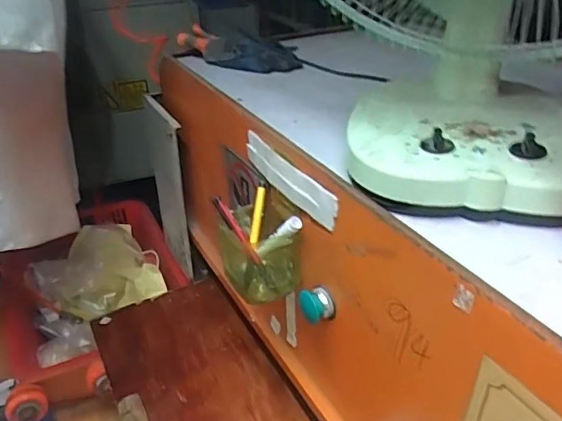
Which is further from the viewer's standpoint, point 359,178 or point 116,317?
point 116,317

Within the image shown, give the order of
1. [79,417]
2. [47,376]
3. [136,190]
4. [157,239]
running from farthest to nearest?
[136,190]
[157,239]
[79,417]
[47,376]

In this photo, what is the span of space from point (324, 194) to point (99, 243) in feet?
2.83

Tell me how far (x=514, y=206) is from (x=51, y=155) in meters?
0.60

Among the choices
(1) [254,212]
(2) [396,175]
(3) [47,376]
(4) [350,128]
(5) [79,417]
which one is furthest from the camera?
(5) [79,417]

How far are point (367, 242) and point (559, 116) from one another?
0.725ft

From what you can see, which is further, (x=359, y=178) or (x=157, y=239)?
(x=157, y=239)

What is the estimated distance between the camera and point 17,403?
776 mm

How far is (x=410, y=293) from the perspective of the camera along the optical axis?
42.4cm

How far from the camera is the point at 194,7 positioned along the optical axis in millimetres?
1386

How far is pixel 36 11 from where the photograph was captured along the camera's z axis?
0.46m

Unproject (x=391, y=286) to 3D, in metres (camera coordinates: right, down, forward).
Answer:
(0.095, 0.066, 0.445)

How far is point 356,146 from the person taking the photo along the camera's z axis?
0.48 m

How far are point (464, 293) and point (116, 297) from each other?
955 millimetres

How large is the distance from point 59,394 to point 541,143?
79.3 centimetres

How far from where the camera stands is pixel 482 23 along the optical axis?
476 mm

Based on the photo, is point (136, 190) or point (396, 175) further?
point (136, 190)

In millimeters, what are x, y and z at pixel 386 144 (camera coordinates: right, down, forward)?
(95, -59, 471)

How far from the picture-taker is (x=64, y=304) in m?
1.13

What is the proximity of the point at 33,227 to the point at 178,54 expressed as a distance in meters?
0.40

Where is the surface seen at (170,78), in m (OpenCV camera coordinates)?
(-0.192, -0.229, 0.895)

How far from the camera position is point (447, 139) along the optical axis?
0.46 meters

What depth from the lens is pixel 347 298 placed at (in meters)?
0.52
